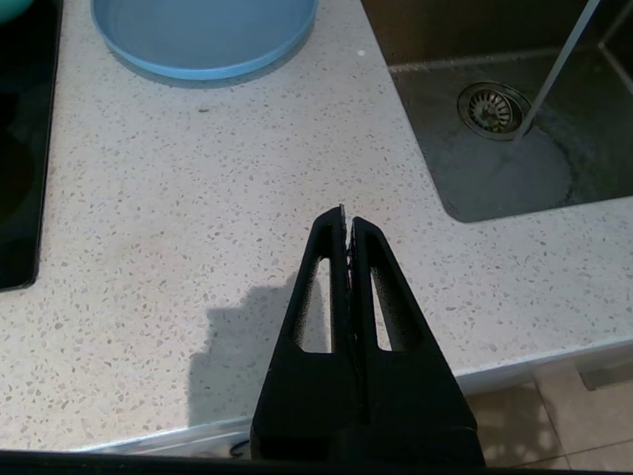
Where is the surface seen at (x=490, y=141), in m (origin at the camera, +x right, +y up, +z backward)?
(0.260, 0.144, -0.658)

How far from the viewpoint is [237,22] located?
1.283ft

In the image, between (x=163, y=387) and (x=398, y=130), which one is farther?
(x=398, y=130)

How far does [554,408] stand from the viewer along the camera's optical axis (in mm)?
1043

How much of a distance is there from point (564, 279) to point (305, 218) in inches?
7.18

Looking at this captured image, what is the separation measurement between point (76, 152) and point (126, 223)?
0.076 m

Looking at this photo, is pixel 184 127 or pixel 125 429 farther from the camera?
pixel 184 127

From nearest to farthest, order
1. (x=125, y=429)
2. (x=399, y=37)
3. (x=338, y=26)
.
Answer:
1. (x=125, y=429)
2. (x=338, y=26)
3. (x=399, y=37)

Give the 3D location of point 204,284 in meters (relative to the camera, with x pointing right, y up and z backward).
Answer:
(-0.073, -0.031, -0.279)

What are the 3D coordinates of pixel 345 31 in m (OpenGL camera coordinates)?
(0.027, 0.192, -0.407)

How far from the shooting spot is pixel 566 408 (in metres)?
1.047

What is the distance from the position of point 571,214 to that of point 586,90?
1.635 ft

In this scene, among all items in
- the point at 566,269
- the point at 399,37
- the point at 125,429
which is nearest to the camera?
the point at 125,429

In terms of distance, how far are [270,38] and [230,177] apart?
0.470 ft

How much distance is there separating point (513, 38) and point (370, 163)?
527 millimetres

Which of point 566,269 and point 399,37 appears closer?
point 566,269

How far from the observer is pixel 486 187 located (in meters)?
0.623

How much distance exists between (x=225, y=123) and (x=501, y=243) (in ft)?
0.742

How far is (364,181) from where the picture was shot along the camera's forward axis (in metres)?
0.327

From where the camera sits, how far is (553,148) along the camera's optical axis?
25.79 inches

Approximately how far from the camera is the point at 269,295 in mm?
280

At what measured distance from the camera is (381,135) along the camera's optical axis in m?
0.350

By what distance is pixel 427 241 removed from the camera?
1.006ft
